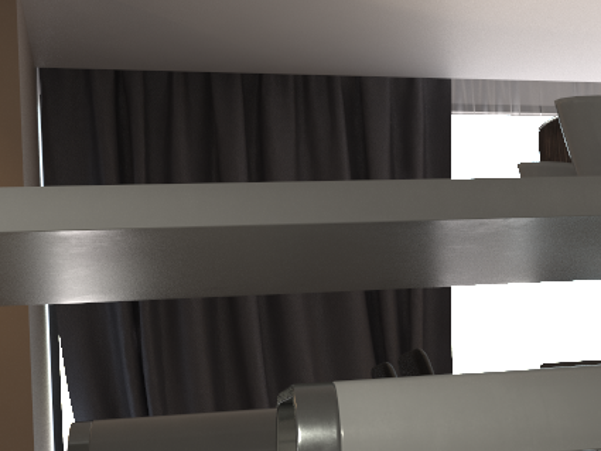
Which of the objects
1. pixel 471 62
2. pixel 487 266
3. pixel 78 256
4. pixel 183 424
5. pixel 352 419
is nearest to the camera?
pixel 352 419

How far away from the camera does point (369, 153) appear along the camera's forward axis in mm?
6569

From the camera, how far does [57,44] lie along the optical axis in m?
5.83

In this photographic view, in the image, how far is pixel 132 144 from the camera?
21.0 ft

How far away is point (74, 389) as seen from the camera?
20.5 feet

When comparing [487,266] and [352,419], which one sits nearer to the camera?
[352,419]

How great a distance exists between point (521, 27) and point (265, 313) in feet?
6.40

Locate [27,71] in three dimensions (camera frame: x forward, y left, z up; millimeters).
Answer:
(5444, 1069, 614)

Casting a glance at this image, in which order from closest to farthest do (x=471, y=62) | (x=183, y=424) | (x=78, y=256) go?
(x=78, y=256) → (x=183, y=424) → (x=471, y=62)

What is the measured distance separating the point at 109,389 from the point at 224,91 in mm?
1572

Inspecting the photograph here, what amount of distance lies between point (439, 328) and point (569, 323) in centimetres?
81

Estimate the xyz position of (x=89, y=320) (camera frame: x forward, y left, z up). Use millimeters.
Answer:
(6347, 991, -465)

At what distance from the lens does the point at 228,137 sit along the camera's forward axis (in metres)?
6.43

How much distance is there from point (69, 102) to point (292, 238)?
531 cm

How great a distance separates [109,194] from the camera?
120 cm

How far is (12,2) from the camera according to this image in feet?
15.9

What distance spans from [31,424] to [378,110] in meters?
2.73

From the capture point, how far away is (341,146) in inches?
257

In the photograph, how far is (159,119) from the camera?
256 inches

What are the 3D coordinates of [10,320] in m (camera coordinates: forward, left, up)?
(4.65, 0.99, -0.34)

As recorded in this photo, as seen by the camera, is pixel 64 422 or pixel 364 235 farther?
pixel 64 422

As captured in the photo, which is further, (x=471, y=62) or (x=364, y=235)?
(x=471, y=62)

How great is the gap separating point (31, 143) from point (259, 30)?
3.47 feet
